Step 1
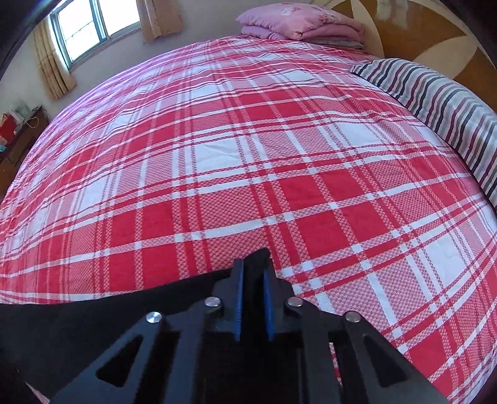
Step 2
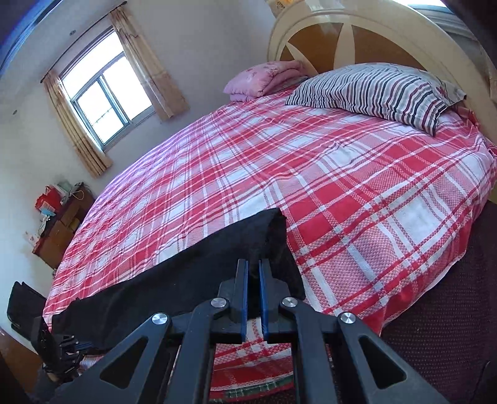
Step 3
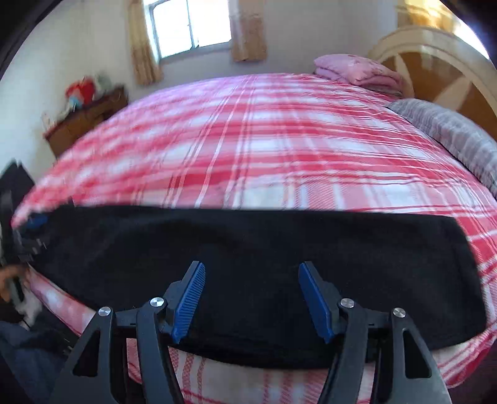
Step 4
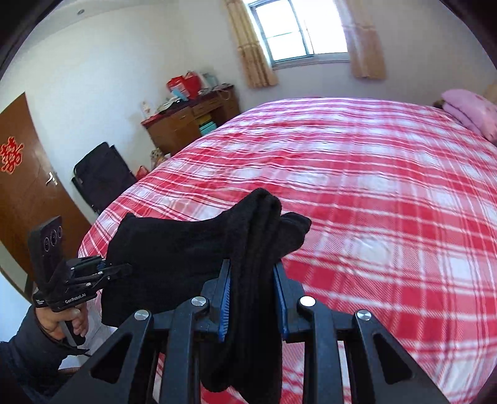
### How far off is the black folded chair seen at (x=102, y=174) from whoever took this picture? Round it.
The camera is 152 centimeters from the black folded chair seen at (x=102, y=174).

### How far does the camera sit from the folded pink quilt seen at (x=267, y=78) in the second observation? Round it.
Approximately 95 centimeters.

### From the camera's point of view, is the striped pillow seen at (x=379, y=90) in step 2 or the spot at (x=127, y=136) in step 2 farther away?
The spot at (x=127, y=136) in step 2 is the farther one.

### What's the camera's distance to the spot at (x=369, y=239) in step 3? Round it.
Roughly 16 centimeters from the viewpoint.

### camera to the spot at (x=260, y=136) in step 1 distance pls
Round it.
It's roughly 18 centimeters from the lens.

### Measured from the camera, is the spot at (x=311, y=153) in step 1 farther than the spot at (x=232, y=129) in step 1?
No.

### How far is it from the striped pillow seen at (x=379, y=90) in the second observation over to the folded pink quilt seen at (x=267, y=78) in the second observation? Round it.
Close to 86 centimeters.

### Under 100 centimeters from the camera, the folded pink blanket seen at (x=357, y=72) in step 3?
Yes.

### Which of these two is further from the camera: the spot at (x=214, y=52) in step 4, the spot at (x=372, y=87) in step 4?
It's the spot at (x=214, y=52) in step 4.

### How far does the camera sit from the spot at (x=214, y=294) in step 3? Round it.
14 centimeters from the camera.

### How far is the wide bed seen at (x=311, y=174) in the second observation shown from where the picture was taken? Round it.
Depth: 25 centimeters.

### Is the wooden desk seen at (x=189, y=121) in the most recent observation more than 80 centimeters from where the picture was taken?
Yes.

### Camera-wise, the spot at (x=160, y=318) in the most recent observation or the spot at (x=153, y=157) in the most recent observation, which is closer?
the spot at (x=160, y=318) in the most recent observation

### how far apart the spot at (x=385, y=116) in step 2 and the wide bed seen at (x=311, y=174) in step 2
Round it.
Estimated: 26 centimeters.

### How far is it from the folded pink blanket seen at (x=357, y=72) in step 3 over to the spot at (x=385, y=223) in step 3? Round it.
Approximately 84 centimeters.

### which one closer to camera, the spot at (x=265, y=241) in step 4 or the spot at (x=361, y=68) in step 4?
Should be the spot at (x=265, y=241) in step 4.

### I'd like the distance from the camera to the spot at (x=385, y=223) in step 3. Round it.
Somewhere near 17 centimeters.

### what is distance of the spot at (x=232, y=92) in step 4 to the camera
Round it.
Its depth is about 214 centimeters.

